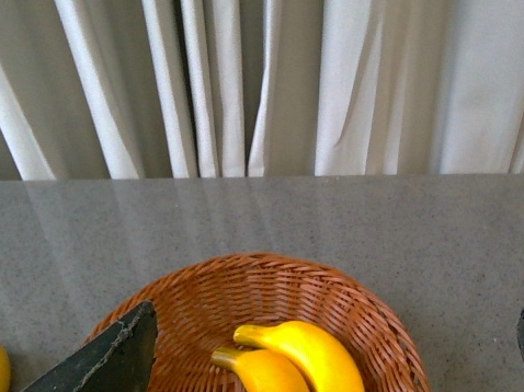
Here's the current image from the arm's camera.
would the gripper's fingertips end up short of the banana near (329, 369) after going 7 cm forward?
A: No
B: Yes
B
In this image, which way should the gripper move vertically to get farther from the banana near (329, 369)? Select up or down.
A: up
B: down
A
